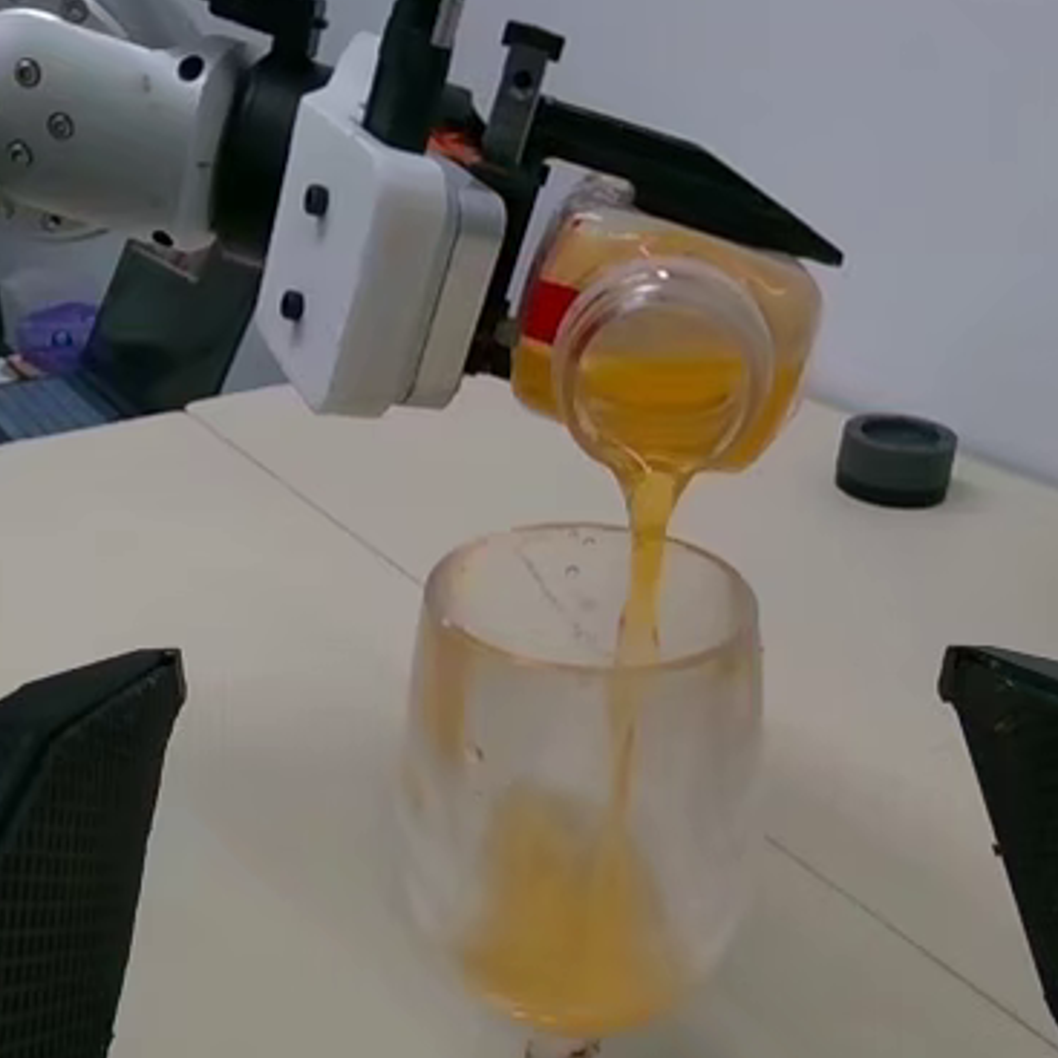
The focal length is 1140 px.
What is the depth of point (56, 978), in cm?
7.2
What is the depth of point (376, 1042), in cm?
32.0
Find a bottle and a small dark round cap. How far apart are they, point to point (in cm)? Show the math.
Bottle: at (667, 332), depth ≈ 20.1 cm
Small dark round cap: at (898, 459), depth ≈ 64.0 cm
Gap in the image plane ≈ 21.6 cm
Depth gap = 64.0 - 20.1 = 43.9 cm
Distance = √(gap in the image plane² + depth gap²) = √(21.6² + 43.9²) = 48.9 cm
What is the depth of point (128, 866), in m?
0.087
